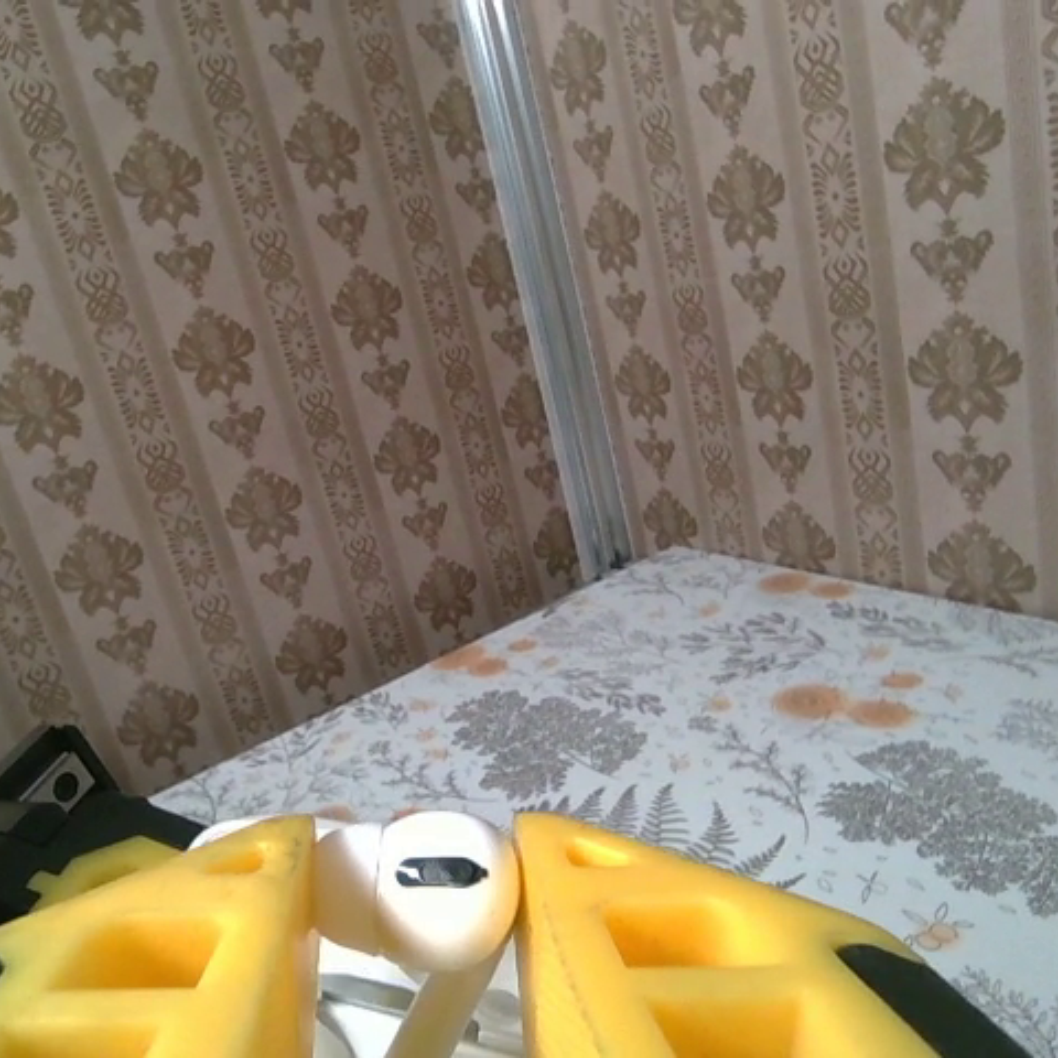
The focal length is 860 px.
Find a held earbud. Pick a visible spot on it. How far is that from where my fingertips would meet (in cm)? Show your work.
Where the fingertips would meet: pixel (416, 856), depth ≈ 9.3 cm
Held earbud: pixel (433, 869), depth ≈ 8.2 cm
Ahead = object depth − fingertip depth = 8.2 − 9.3 = -1.1 cm
Right of the fingertips ≈ 0.1 cm
Down from the fingertips ≈ -0.3 cm
Total distance = √(ahead² + right² + down²) = √((-1.1)² + 0.1² + (-0.3)²) = 1.1 cm
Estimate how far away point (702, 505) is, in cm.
77.3
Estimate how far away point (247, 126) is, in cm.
68.4
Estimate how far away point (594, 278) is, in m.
0.790
